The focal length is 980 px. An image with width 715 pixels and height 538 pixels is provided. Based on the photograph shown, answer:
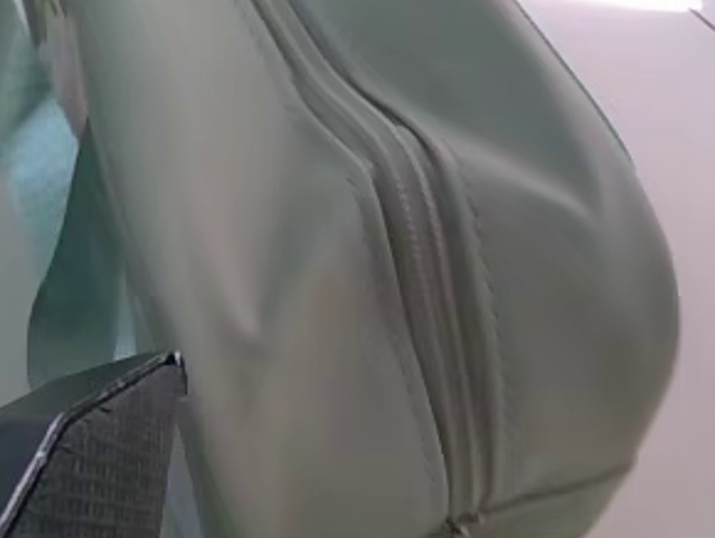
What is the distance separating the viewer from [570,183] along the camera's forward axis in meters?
0.149

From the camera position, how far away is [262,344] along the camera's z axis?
13.3 cm

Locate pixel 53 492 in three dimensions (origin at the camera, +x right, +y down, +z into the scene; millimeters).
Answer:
(-22, 16, 71)

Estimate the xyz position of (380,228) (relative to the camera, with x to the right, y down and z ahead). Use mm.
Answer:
(4, -6, 139)

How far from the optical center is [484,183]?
0.467 feet

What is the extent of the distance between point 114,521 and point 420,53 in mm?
105

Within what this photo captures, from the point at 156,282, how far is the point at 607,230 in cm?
6.7

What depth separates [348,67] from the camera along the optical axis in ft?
0.536

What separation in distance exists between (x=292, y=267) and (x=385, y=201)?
16mm

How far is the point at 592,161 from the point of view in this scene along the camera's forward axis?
150mm

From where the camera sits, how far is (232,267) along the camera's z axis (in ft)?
0.442

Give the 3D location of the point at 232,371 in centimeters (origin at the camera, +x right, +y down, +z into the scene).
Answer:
(-1.6, 1.4, 13.1)

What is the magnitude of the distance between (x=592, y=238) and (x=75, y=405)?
0.298 ft

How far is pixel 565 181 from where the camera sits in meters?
0.149

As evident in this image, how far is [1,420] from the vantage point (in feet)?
0.253

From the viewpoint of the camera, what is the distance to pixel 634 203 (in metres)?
0.150

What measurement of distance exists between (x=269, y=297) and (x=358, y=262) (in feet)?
0.045

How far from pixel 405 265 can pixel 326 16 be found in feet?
0.178
